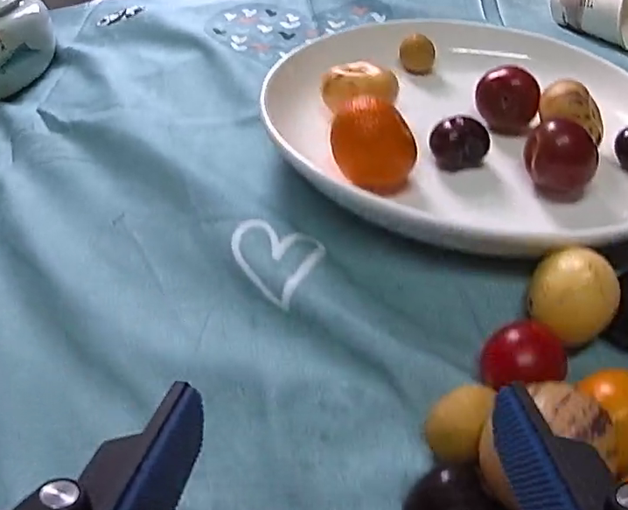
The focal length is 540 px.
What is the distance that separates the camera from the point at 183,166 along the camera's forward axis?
0.289 meters

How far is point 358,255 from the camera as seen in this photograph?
0.240 m

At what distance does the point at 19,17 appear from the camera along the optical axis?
375 millimetres

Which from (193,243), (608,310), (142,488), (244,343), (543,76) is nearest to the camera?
(142,488)

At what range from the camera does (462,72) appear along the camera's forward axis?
0.366 metres

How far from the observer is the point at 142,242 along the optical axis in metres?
0.255

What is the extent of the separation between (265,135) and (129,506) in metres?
0.269

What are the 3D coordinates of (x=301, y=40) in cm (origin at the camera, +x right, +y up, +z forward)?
(-1.2, 18.0, 42.9)

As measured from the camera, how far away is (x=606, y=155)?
286 mm

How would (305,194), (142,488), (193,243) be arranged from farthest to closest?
(305,194) > (193,243) > (142,488)

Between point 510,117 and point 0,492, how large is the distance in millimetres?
312

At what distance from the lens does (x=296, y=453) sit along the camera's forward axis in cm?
17.5

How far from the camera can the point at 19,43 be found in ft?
1.234

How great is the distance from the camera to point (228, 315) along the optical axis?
22.0 centimetres

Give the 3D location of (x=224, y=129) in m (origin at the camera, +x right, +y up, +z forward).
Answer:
(-0.057, 0.079, 0.328)

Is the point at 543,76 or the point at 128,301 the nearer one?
the point at 128,301

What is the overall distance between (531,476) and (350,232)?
17.2 centimetres

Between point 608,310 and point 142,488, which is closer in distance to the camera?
point 142,488

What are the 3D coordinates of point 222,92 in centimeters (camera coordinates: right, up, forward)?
(-6.5, 11.4, 36.3)

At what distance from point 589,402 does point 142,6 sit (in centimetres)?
52.4

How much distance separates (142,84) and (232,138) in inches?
4.47

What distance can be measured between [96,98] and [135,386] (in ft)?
0.822
